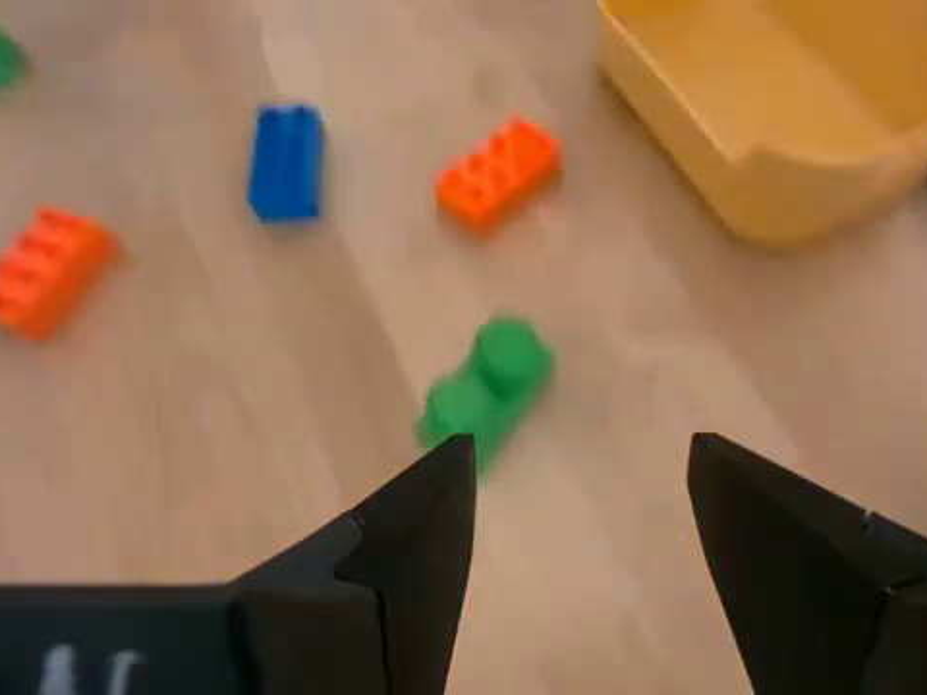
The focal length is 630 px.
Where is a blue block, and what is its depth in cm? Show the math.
Location: (284, 176)
Edge pixels: (253, 162), (320, 166)
Size in pixels = sqrt((320 - 253)^2 + (166 - 162)^2) = 67 px
True size ≈ 3.3 cm
Distance from the camera = focal length * true size / size in pixels = 630 * 3.3 / 67 = 31.0 cm
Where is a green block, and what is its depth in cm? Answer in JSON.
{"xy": [477, 402], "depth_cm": 24.8}
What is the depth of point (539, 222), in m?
0.326
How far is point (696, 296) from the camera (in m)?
0.305
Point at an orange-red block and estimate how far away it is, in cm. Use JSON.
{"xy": [28, 290], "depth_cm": 28.5}
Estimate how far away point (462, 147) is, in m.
0.347
